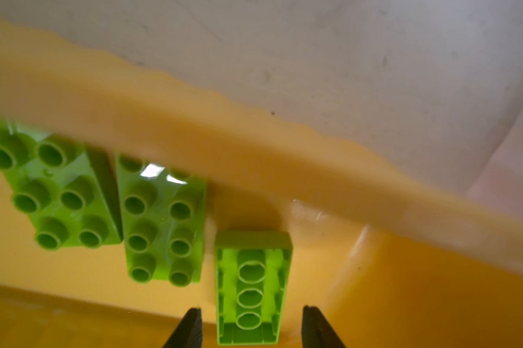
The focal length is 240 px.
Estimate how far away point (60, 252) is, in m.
0.119
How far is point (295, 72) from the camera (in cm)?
8.1
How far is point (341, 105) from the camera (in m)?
0.087
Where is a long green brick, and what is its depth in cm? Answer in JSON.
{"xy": [252, 254], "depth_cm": 9.7}
